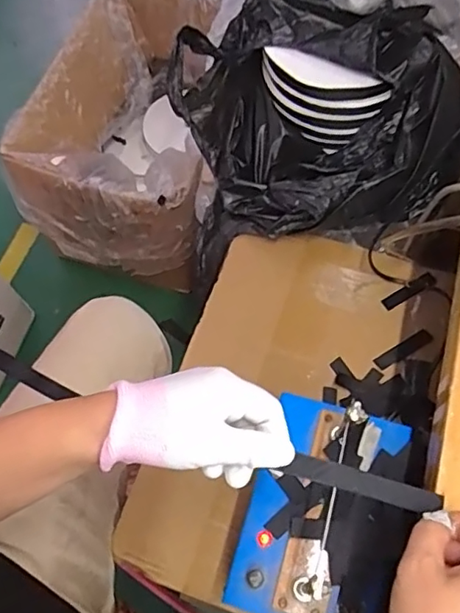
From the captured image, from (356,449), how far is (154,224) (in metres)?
0.615

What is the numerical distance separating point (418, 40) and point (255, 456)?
0.549 m

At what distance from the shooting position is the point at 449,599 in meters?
0.281

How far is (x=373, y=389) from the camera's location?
1.999 feet

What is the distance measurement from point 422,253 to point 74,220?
608 mm

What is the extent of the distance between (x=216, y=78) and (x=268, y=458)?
1.941 feet

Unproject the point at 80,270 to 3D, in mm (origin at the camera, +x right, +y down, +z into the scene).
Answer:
(-346, -83, 1318)

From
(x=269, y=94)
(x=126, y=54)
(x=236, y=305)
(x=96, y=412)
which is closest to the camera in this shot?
(x=96, y=412)

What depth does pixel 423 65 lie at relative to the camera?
66.6 cm

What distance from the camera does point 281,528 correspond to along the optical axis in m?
0.440

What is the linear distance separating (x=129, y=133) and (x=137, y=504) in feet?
3.031

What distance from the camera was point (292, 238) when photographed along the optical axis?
2.284ft

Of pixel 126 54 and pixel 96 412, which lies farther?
pixel 126 54

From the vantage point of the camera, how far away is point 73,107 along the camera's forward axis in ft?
3.487

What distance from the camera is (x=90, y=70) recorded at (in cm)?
111.3

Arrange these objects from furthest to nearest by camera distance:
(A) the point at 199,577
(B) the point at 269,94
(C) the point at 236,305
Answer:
(B) the point at 269,94 > (C) the point at 236,305 > (A) the point at 199,577

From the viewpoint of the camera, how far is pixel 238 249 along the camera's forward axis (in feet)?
2.294

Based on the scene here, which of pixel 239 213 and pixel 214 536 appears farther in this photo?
pixel 239 213

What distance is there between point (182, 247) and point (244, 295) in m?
0.372

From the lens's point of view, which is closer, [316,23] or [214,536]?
[214,536]

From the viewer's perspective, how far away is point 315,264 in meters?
0.685

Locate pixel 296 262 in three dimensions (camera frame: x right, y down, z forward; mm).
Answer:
(80, -53, 684)

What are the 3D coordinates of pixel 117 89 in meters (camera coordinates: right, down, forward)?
(-0.232, -0.447, 1.190)
